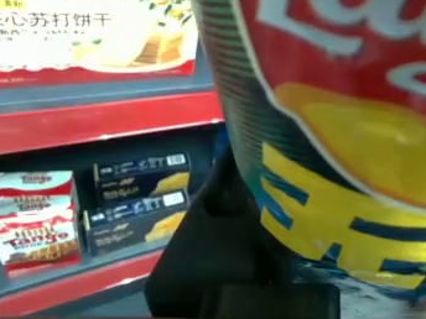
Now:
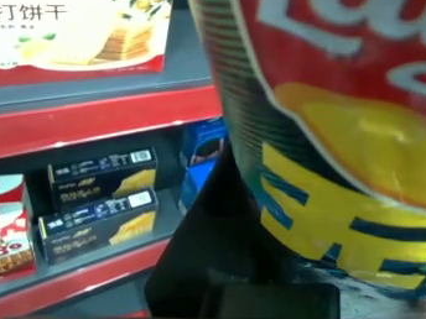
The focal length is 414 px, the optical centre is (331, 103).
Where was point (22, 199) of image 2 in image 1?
[71, 193]
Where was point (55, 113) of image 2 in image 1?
[99, 108]
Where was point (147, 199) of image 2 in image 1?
[180, 199]
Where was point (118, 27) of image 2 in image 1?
[154, 34]
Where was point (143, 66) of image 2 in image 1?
[175, 69]
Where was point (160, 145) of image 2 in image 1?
[194, 150]
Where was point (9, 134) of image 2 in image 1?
[60, 125]
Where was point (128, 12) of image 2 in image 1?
[162, 20]
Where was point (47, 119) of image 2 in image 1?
[92, 114]
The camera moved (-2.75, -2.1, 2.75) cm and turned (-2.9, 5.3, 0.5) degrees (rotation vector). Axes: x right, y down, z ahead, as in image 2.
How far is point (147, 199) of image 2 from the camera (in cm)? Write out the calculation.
In image 1: (180, 199)
Lens distortion: small
Without the rotation = (180, 199) rotated by (2.9, -5.3, -0.5) degrees = (138, 182)
Shift in y = 182 - 199 = -17 px
Pixels from centre = 182 - 103 = 79 px
Depth = (focal length * move down - pixels from centre * move ahead) / shift = (414 * (-2.1) - 79 * 2.75) / (-17) = (-869.4 - 217.25) / (-17) = -1086.65 / (-17) = 63.9 cm
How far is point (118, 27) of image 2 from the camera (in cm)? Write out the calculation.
In image 1: (154, 34)
Lens distortion: small
Without the rotation = (154, 34) rotated by (2.9, -5.3, -0.5) degrees = (104, 10)
Shift in y = 10 - 27 = -17 px
Pixels from centre = 10 - 103 = -93 px
Depth = (focal length * move down - pixels from centre * move ahead) / shift = (414 * (-2.1) - (-93) * 2.75) / (-17) = (-869.4 - (-255.75)) / (-17) = -613.65 / (-17) = 36.1 cm
